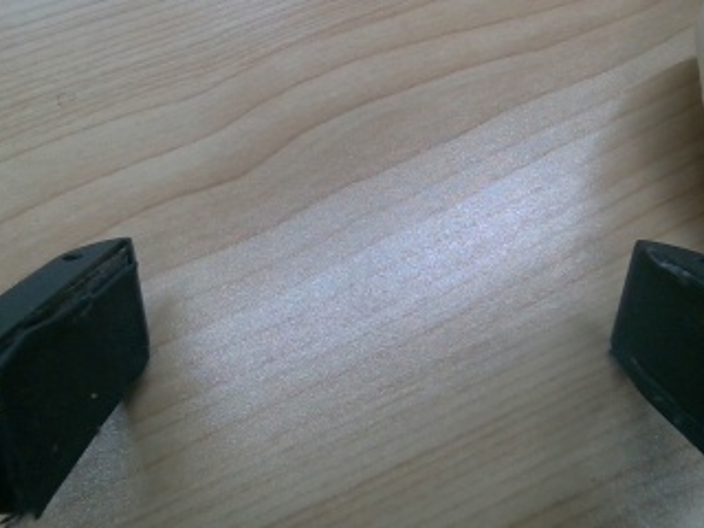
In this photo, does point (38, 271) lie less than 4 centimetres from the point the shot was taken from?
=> nope
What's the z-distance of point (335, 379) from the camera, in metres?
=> ~0.099 metres
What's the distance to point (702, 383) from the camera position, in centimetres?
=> ~7.1 centimetres
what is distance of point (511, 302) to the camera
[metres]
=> ~0.106 metres
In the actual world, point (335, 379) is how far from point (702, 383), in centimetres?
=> ~6.3 centimetres
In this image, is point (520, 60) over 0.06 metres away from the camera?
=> yep
